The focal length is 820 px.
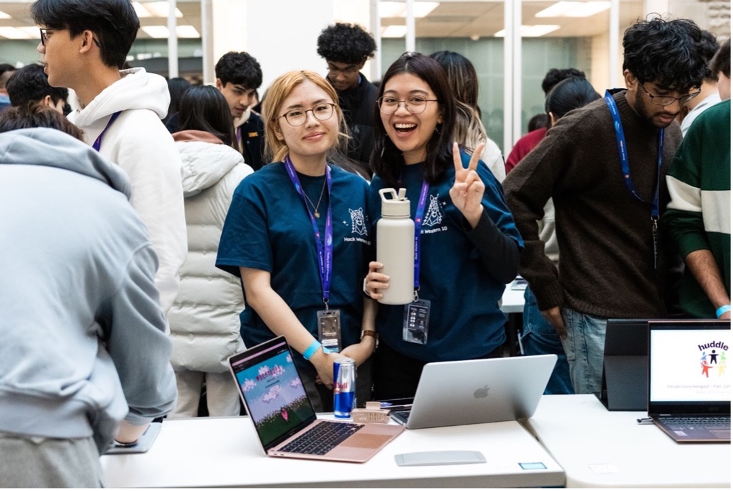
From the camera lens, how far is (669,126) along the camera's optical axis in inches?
101

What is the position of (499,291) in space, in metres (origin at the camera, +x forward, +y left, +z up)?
(2.28, -0.37, -0.13)

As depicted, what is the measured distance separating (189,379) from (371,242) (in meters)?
1.21

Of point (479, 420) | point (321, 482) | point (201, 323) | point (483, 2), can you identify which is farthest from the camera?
point (483, 2)

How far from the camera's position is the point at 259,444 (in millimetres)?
1975

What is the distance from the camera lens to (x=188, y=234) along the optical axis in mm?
3090

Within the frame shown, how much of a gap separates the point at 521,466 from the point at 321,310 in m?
0.71

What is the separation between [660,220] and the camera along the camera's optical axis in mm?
2486

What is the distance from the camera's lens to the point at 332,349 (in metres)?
2.21

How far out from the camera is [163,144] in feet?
6.65

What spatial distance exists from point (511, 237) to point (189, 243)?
1329 mm

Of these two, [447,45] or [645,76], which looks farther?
[447,45]

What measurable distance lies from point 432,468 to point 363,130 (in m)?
2.42

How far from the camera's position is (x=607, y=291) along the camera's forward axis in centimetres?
246

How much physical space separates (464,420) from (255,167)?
274cm

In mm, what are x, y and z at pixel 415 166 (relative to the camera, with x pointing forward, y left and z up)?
(2334, -139, 224)

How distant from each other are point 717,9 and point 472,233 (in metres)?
5.93

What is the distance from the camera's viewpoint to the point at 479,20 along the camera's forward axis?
7.51 meters

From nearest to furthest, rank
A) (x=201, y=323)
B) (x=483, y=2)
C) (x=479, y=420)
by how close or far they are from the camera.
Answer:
(x=479, y=420) → (x=201, y=323) → (x=483, y=2)

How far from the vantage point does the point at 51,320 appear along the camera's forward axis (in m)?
1.28

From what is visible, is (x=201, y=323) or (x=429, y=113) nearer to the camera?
(x=429, y=113)

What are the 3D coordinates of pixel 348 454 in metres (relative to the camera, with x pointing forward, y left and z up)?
(1.88, 0.04, -0.48)

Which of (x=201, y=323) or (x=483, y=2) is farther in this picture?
(x=483, y=2)
